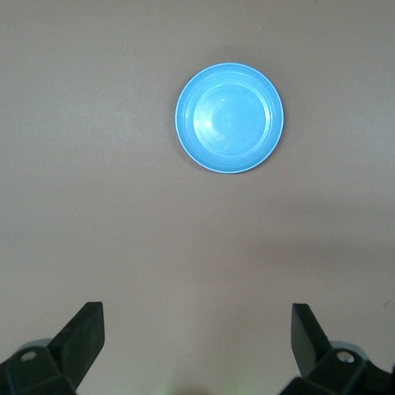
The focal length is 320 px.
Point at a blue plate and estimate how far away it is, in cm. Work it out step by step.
Position in the image: (230, 117)
Endpoints: (229, 63), (229, 173)
Apparent size = 173 - 63 = 110 px
Real size ~ 20.0 cm
Distance from the camera = focal length * real size / apparent size = 320 * 20.0 / 110 = 58.2 cm
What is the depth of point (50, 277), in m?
0.667
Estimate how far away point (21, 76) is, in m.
0.613
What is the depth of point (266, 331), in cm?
66.9
